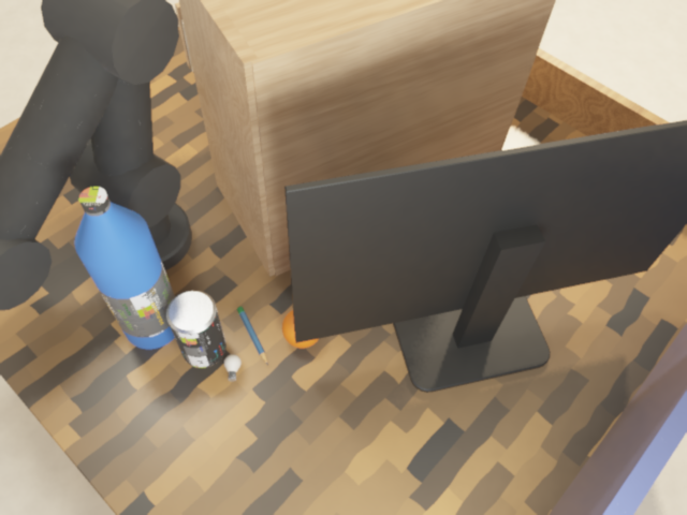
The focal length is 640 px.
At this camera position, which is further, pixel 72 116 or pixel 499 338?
pixel 499 338

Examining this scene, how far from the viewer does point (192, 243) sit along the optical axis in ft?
3.459

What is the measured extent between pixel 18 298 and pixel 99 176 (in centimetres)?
19.4

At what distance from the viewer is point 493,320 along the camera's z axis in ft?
2.948

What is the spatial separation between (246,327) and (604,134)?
22.55 inches

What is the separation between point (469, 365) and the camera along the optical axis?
3.094 feet

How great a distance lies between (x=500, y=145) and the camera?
1067mm

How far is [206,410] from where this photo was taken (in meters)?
0.902

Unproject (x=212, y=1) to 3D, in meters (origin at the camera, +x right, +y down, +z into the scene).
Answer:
(-0.148, -0.288, 0.715)

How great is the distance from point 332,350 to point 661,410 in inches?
17.95

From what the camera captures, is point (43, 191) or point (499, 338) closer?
point (43, 191)

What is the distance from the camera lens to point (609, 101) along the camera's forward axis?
3.729 feet

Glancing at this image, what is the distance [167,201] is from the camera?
0.935 meters

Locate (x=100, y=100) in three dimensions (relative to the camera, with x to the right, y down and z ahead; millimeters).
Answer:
(-290, -188, 759)

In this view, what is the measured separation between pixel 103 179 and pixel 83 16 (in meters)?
0.235

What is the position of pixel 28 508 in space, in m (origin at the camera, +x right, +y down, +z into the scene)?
(-0.694, 0.552, 1.401)

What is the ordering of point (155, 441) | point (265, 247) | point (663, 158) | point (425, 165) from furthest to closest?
point (265, 247), point (155, 441), point (663, 158), point (425, 165)

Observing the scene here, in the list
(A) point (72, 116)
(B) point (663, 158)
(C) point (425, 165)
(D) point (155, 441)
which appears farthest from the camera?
(D) point (155, 441)

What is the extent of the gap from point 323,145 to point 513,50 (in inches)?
11.81

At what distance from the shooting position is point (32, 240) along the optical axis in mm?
819

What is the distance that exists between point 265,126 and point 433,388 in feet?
1.463

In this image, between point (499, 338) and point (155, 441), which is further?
point (499, 338)

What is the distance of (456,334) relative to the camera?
94.9cm
